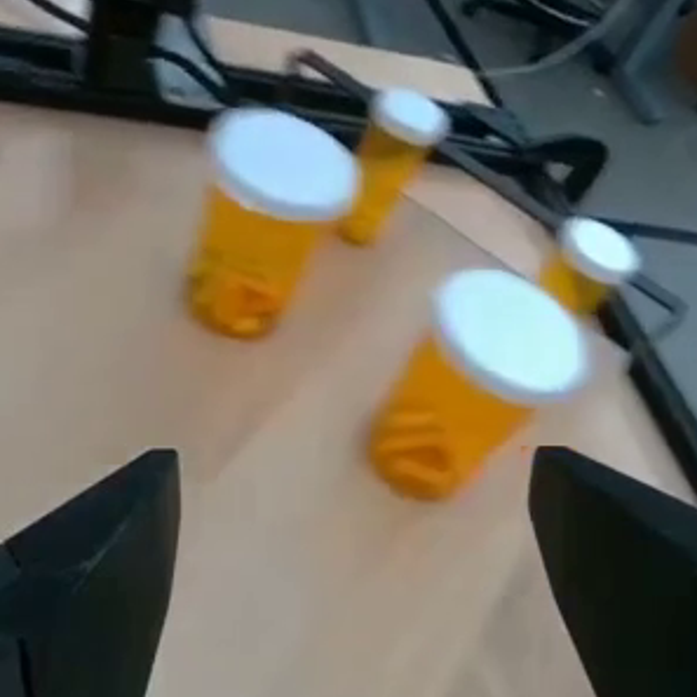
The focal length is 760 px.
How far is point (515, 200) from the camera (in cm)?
65.4
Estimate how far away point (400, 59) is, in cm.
76.9
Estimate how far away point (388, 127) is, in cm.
27.9
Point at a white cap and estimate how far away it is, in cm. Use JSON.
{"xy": [285, 167], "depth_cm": 22.7}
